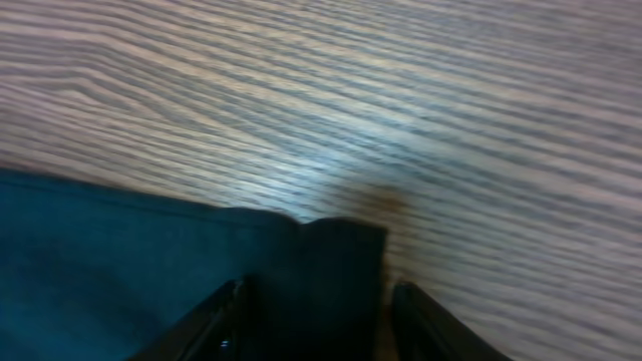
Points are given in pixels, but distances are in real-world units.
[request] how far away is the spot at [561, 262] from the spot at [600, 127]
Reply in plain English.
[reply] Estimated: 1.7 inches.
[request] how far away is the spot at [161, 235] from the spot at [583, 84]
Reply in plain English.
[reply] Estimated: 5.7 inches.
[request] how far away is the spot at [586, 58] from the spot at [312, 200]
Reply in plain English.
[reply] Estimated: 3.8 inches.
